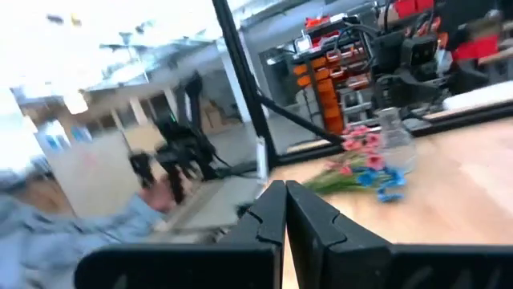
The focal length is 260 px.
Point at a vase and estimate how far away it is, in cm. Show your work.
Location: (397, 151)
Edge pixels: (382, 109), (406, 173)
Size in pixels = √((406 - 382)² + (173 - 109)²) = 68 px
Real size ≈ 13.4 cm
Depth = focal length × real size / size in pixels = 260 × 13.4 / 68 = 51.2 cm
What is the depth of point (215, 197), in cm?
75.7
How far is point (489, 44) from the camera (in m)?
1.820
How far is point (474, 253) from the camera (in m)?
0.035
